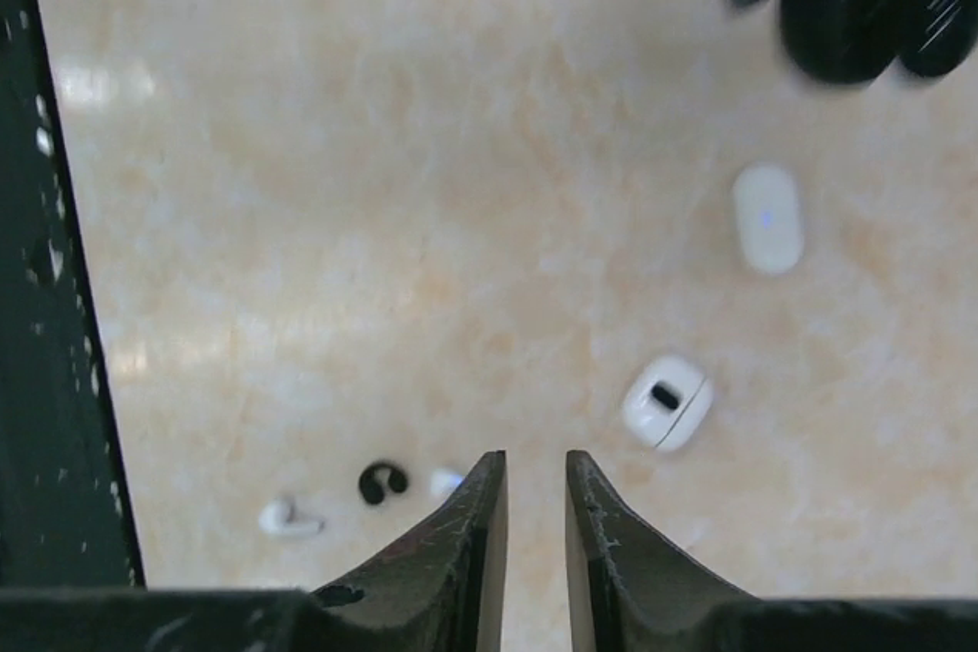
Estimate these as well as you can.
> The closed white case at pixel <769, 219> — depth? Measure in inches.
15.4
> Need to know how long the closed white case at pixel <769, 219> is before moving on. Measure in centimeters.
6.6
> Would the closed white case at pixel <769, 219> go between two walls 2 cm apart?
No.
